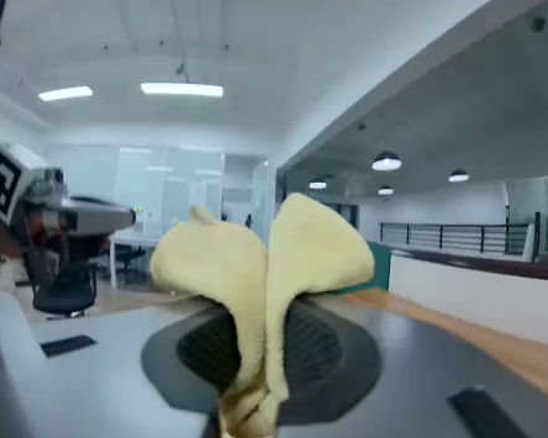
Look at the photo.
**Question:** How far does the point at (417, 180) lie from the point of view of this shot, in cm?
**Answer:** 446.5

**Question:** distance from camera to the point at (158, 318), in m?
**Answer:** 0.066

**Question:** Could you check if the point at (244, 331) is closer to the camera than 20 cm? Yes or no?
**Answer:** Yes.

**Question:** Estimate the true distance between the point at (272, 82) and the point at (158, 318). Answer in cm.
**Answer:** 365.9

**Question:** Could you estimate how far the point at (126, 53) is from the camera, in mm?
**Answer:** 1827

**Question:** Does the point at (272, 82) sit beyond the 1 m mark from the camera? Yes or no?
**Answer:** Yes.

